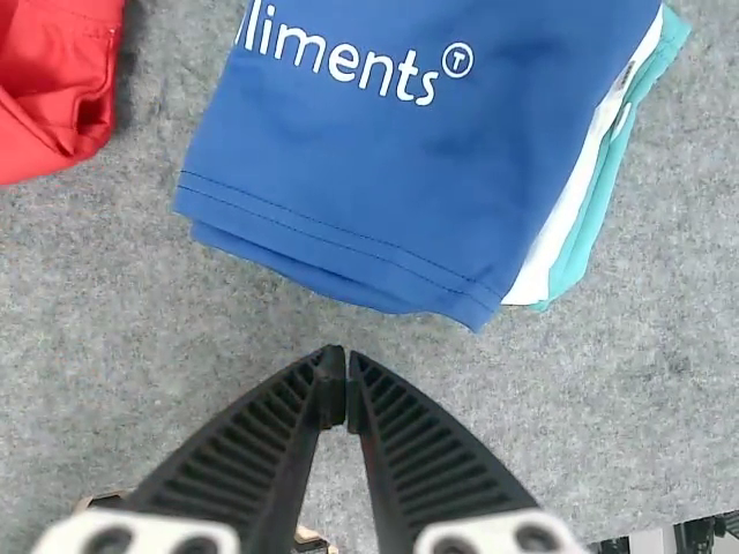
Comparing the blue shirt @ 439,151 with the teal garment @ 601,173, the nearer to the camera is the blue shirt.
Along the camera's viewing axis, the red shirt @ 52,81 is 210mm out.
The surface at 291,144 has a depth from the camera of 206mm.
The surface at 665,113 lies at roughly 270mm from the camera.
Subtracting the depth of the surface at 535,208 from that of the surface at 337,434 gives 73mm.
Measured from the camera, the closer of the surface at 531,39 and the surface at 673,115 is the surface at 531,39.
